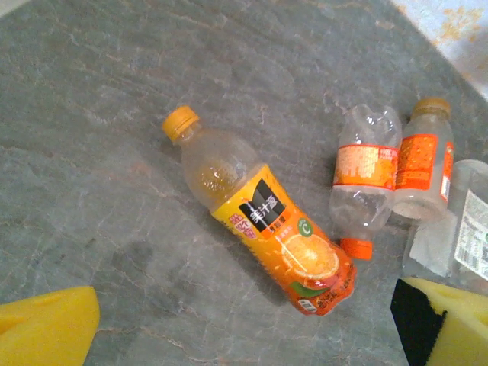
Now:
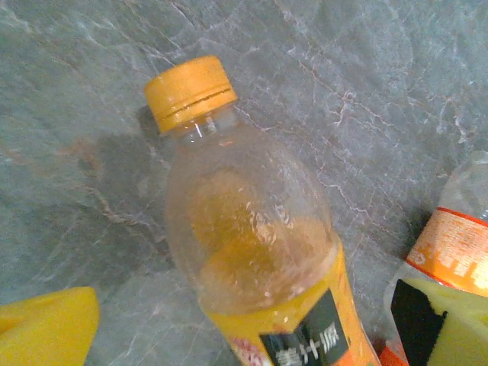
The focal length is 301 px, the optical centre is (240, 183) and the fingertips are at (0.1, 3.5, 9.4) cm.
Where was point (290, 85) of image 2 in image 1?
[229, 112]
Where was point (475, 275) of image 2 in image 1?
[359, 172]
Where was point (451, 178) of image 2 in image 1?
[343, 132]
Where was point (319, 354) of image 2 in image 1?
[269, 210]
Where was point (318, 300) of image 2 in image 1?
[258, 183]
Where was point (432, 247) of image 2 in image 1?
[338, 169]
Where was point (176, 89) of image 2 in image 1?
[174, 121]
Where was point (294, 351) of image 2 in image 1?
[257, 210]
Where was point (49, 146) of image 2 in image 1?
[125, 168]
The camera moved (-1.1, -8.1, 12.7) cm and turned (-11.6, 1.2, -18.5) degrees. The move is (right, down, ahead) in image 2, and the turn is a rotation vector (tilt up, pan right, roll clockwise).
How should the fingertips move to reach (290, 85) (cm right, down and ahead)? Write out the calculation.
Same point in image 1: (229, 112)
Lens distortion: small
Corrected for the turn = (229, 112) rotated by (11.6, -1.2, 18.5) degrees = (257, 44)
Shift in y = 44 - 85 = -41 px
Pixels from centre = 44 - 183 = -139 px
Depth = (focal length * move down - pixels from centre * move ahead) / shift = (301 * (-8.1) - (-139) * 12.7) / (-41) = (-2438.1 - (-1765.3)) / (-41) = -672.8 / (-41) = 16.4 cm
Right of the camera = (x - centre x) * depth / focal length = (290 - 240) * 16.4 / 301 = 2.7 cm
Down from the camera = (y - centre y) * depth / focal length = (85 - 183) * 16.4 / 301 = -5.3 cm
Offset = (right, down, depth) - fingertips = (2.7, -5.3, 16.4) - (0.1, 3.5, 9.4) = (2.6, -8.8, 7.0) cm
Between the fingers? no
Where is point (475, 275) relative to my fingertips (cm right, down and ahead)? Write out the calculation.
Same point in image 1: (359, 172)
Lens distortion: small
Corrected for the turn = (359, 172) rotated by (11.6, -1.2, 18.5) degrees = (361, 149)
Shift in y = 149 - 275 = -126 px
Pixels from centre = 149 - 183 = -34 px
Depth = (focal length * move down - pixels from centre * move ahead) / shift = (301 * (-8.1) - (-34) * 12.7) / (-126) = (-2438.1 - (-431.8)) / (-126) = -2006.3 / (-126) = 15.9 cm
Right of the camera ≈ 12.6 cm
Down from the camera ≈ 5.0 cm
Offset = (right, down, depth) - fingertips = (12.6, 5.0, 15.9) - (0.1, 3.5, 9.4) = (12.5, 1.5, 6.5) cm
Between the fingers? no
